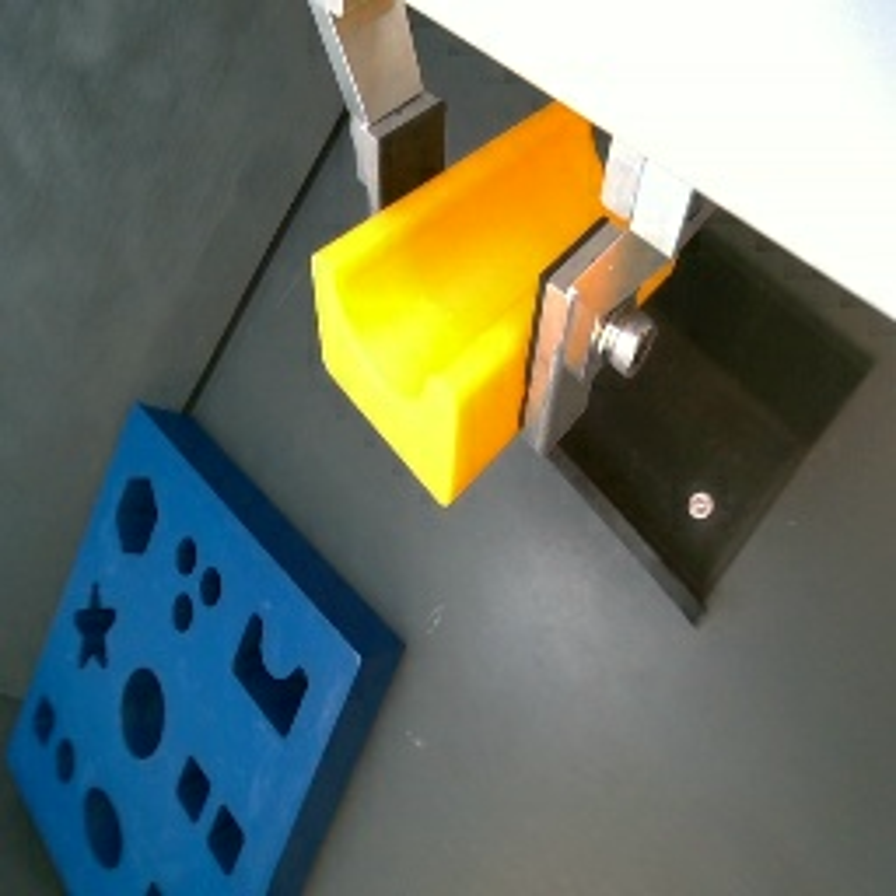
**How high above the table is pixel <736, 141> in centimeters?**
22.7

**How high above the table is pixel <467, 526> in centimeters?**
0.0

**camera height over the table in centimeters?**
30.1

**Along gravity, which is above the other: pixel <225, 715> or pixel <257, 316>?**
pixel <225, 715>

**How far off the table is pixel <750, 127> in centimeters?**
22.8

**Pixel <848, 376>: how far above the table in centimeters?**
3.2

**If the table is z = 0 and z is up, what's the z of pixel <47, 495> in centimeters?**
4.9

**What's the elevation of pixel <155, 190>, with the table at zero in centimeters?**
6.5

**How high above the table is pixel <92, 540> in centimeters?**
5.0

